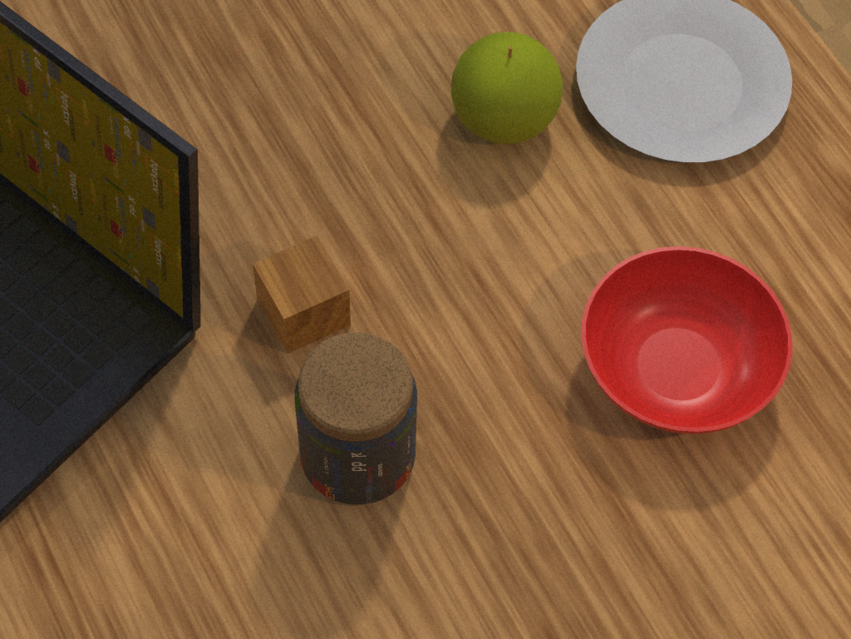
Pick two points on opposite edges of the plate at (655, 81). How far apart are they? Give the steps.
Real size ≈ 16.4 cm
Edges: (577, 81), (791, 81)
Size in the image = 791 - 577 = 214 px
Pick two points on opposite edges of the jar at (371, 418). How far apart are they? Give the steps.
Real size ≈ 7.6 cm
Edges: (296, 418), (415, 418)
Size in the image = 415 - 296 = 119 px
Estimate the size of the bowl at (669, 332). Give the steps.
Real size ≈ 14.5 cm
Edges: (588, 300), (785, 379)
Size in the image = √((785 - 588)² + (379 - 300)²) = 212 px
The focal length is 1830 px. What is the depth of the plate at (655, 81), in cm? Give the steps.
Distance = focal length × real size / size in the image = 1830 × 16.4 / 214 = 140.2 cm
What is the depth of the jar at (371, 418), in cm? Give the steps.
Distance = focal length × real size / size in the image = 1830 × 7.6 / 119 = 116.9 cm
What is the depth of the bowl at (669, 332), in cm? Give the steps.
Distance = focal length × real size / size in the image = 1830 × 14.5 / 212 = 125.2 cm
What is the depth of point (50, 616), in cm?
119.8
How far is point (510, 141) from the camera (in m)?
1.359
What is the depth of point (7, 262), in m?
1.315
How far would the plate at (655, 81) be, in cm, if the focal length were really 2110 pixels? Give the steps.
Distance = focal length × real size / size in the image = 2110 × 16.4 / 214 = 161.7 cm
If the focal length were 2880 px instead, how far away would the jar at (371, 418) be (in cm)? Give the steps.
Distance = focal length × real size / size in the image = 2880 × 7.6 / 119 = 183.9 cm
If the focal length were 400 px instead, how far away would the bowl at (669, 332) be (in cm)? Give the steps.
Distance = focal length × real size / size in the image = 400 × 14.5 / 212 = 27.4 cm
